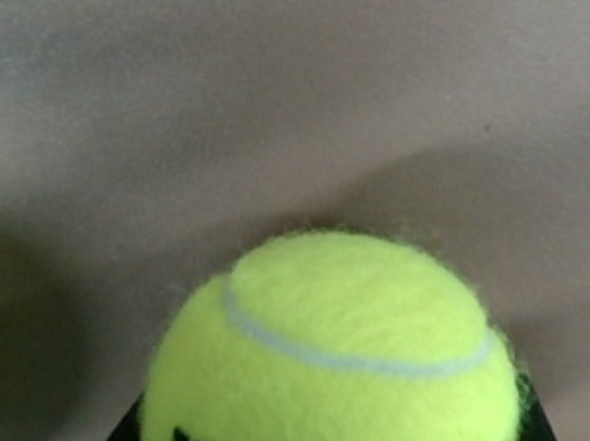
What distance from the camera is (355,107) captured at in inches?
6.30

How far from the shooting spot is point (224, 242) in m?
0.17

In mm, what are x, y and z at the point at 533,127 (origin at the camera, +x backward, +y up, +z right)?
(-159, 20, 51)

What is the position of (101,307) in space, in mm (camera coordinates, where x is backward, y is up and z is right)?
(-182, -19, -43)

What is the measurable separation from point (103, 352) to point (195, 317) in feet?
0.18

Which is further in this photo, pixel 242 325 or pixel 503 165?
pixel 503 165

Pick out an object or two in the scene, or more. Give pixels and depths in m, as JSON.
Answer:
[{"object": "Wilson ball", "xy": [333, 418], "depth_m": 0.119}]

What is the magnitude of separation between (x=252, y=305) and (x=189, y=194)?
0.148ft

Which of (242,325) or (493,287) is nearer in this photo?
(242,325)

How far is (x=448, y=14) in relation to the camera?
15.1 centimetres

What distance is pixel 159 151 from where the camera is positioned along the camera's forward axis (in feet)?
0.55

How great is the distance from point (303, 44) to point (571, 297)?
85mm

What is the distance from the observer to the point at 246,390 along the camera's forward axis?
0.409 feet

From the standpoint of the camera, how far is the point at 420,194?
16.7 cm

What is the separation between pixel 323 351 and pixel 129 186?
6.7 centimetres

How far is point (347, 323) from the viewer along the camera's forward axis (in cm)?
12.6

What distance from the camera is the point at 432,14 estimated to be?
15.1cm

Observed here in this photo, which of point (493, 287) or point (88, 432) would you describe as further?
point (88, 432)
